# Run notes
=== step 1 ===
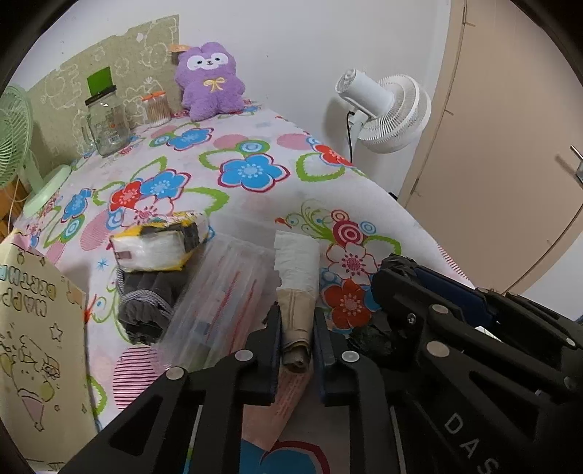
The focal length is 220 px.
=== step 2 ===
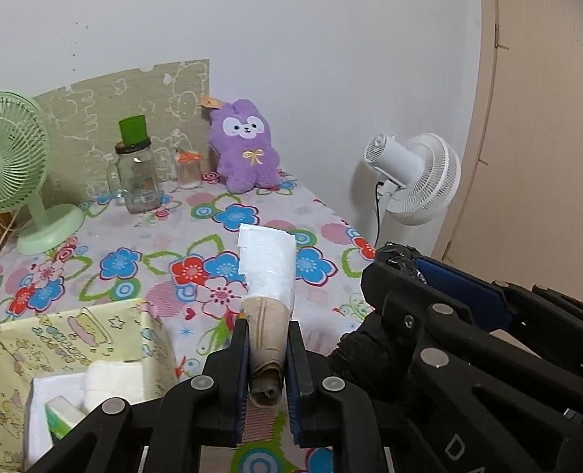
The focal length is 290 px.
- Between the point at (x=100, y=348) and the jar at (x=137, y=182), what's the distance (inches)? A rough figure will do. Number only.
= 14
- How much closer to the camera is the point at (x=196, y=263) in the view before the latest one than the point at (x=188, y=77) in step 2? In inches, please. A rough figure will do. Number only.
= 16
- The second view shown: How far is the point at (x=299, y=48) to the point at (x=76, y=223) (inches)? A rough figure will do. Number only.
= 26
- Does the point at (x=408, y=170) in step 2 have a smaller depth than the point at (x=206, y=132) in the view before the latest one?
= no
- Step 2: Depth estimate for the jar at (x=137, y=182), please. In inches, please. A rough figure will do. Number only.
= 19
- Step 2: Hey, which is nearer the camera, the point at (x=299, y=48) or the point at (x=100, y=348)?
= point at (x=100, y=348)
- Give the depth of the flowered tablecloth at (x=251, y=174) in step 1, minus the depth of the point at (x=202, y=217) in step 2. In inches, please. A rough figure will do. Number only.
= -10
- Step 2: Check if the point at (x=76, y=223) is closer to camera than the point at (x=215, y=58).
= yes
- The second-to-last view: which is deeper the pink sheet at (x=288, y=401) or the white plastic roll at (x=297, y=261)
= white plastic roll
